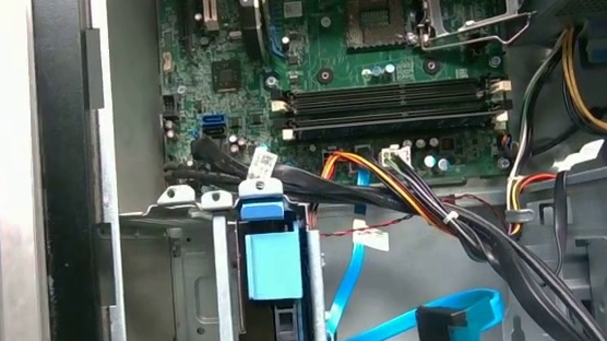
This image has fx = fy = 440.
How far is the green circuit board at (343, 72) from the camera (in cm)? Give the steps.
Physical size ≈ 24.5 cm
Endpoints: (161, 72), (503, 72)
Size in pixels = 503 − 161 = 342 px
Distance = focal length × physical size / size in pixels = 440 × 24.5 / 342 = 31.5 cm
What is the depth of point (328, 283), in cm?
32.2
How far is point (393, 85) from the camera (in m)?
0.300
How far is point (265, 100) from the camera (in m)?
0.315
